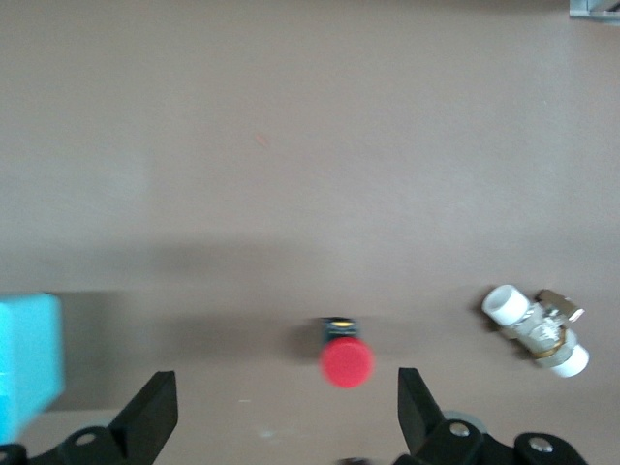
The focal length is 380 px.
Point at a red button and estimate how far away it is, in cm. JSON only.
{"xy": [344, 356], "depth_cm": 29.5}
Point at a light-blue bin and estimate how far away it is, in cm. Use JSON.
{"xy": [28, 363], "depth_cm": 30.5}
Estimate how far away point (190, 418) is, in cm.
36.4
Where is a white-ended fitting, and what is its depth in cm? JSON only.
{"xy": [536, 333], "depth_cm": 34.6}
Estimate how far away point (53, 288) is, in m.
0.352
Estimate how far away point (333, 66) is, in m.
0.356
